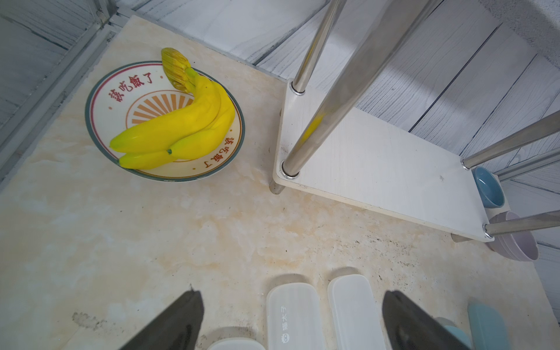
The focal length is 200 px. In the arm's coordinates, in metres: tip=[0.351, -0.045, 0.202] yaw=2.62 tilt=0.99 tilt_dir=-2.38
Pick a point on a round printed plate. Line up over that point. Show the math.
Round printed plate: at (135, 95)
Going straight down, the gripper lands at: (229, 292)
Error right in the image ~ -0.166 m
Error up in the image ~ 0.243 m
Image right, in the arm's axes = (cos(yaw), sin(yaw)) = (cos(2.62), sin(2.62)) = (-0.867, 0.498)
Image up, in the arm's axes = (-sin(yaw), cos(yaw)) = (-0.498, -0.867)
Move = error right * image right + error up * image up = -0.166 * (-0.867, 0.498) + 0.243 * (-0.498, -0.867) = (0.023, -0.293) m
Goal = tip + move = (0.351, -0.045) + (0.023, -0.293) = (0.374, -0.338) m
Length of the move = sqrt(0.023**2 + (-0.293)**2) = 0.294 m
Lined up already (within 0.02 m)? 0.294 >= 0.02, so no
